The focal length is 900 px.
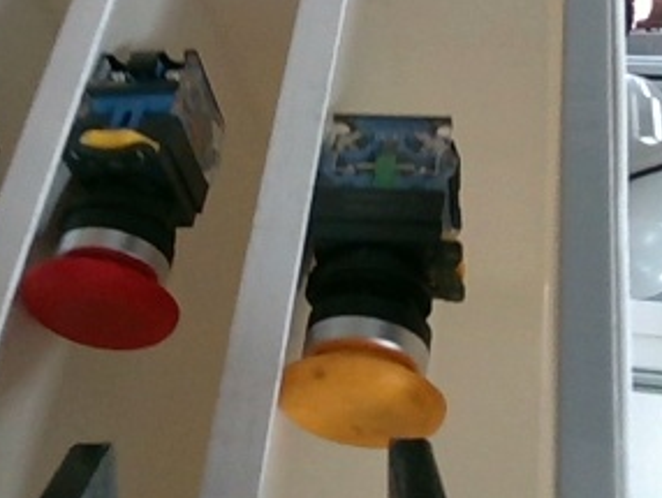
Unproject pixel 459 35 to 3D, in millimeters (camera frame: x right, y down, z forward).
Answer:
(35, -58, 239)

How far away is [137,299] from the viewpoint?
0.215 m

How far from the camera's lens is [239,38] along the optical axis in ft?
0.927

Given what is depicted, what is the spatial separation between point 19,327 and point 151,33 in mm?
94

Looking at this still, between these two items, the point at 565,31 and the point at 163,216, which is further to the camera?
the point at 163,216

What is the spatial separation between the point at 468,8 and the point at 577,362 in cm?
11.2

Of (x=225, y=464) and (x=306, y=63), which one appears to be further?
(x=306, y=63)

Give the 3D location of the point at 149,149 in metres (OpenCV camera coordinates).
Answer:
(-0.045, -0.025, 0.221)

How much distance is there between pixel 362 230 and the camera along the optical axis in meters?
0.199

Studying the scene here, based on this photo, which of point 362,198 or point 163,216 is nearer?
point 362,198

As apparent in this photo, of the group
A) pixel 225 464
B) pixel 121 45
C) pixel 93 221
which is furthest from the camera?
pixel 121 45

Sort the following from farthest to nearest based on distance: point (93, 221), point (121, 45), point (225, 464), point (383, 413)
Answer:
point (121, 45) > point (93, 221) > point (383, 413) > point (225, 464)

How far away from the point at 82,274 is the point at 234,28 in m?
0.108

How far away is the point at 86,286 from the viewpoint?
210 mm

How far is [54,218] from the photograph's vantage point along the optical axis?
219 mm

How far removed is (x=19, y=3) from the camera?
299mm

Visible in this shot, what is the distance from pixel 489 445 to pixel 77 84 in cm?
13.6

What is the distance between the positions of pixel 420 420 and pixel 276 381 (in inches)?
1.31

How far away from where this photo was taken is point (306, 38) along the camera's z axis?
21.6 cm

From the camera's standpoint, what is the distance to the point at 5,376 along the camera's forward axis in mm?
208

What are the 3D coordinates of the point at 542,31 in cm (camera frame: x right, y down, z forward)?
(5.6, -5.7, 23.3)

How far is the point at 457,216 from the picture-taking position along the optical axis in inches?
8.14
